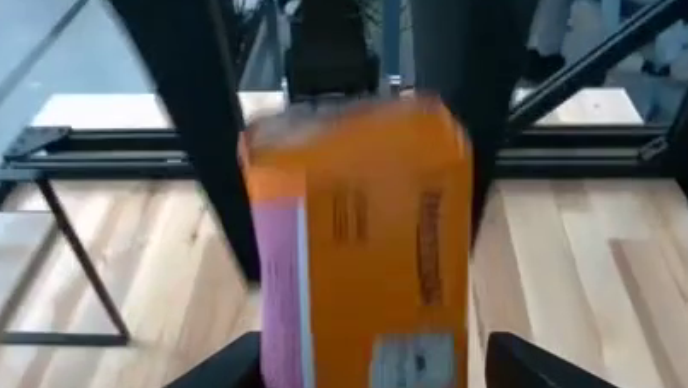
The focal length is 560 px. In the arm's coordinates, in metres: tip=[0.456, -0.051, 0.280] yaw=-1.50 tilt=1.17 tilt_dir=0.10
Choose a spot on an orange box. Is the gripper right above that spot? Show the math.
Orange box: pixel (359, 166)
Going straight down, the gripper lands at: (385, 359)
Offset right in the picture ≈ -0.004 m
Offset up in the picture ≈ 0.000 m
Picture right, in the arm's axes = (cos(yaw), sin(yaw)) = (cos(-1.50), sin(-1.50)) = (0.071, -0.997)
Picture up, in the arm's axes = (-sin(yaw), cos(yaw)) = (0.997, 0.071)
Move = offset right × picture right + offset up × picture up = -0.004 × (0.071, -0.997) + 0.000 × (0.997, 0.071) = (0.000, 0.004) m
New position = tip + move = (0.456, -0.051) + (0.000, 0.004) = (0.456, -0.047) m
Length of the move = √(0.000² + 0.004²) = 0.004 m
Lined up (within 0.02 m)? 0.004 < 0.02, so yes
